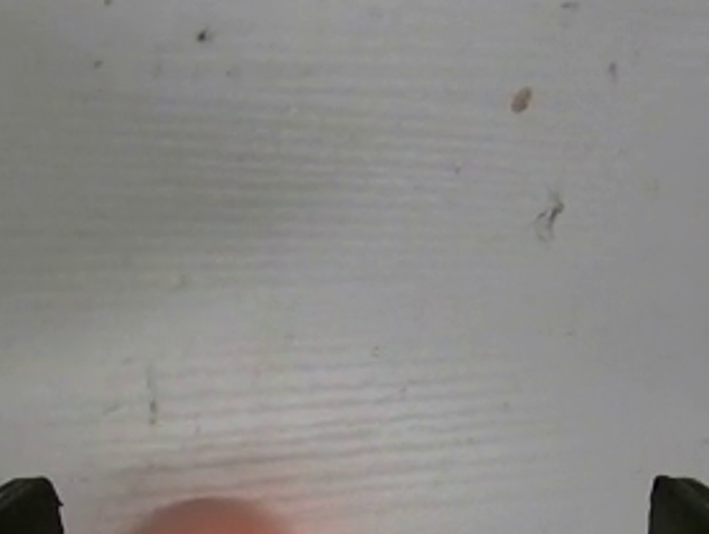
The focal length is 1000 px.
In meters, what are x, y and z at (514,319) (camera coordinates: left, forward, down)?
(-0.037, 0.230, 0.012)

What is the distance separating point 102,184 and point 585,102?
108 mm

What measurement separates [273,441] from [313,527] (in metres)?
0.024

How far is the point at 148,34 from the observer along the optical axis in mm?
187

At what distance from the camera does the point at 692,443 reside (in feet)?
0.856

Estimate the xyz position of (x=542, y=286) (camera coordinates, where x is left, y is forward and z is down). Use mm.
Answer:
(-44, 232, 5)

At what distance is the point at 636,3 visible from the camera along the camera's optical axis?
227 millimetres

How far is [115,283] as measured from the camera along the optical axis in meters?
0.192

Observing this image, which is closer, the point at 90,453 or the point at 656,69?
the point at 90,453

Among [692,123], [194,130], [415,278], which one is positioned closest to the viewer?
[194,130]

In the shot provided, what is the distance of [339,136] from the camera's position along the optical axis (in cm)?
20.5

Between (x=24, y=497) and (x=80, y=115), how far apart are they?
0.075 metres

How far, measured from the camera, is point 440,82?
212mm

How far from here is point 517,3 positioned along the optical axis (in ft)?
0.707

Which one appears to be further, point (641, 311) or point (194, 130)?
point (641, 311)

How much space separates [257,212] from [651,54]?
100 mm

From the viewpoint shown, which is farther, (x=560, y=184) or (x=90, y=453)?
(x=560, y=184)

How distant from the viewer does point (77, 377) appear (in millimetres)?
193

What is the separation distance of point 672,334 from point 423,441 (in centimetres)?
7.3

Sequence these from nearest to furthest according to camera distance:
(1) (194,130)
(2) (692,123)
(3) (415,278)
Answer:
(1) (194,130), (3) (415,278), (2) (692,123)

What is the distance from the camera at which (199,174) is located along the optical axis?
0.195m

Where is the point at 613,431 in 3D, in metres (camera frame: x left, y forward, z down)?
(-0.066, 0.249, 0.042)

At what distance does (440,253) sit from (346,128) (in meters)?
0.035
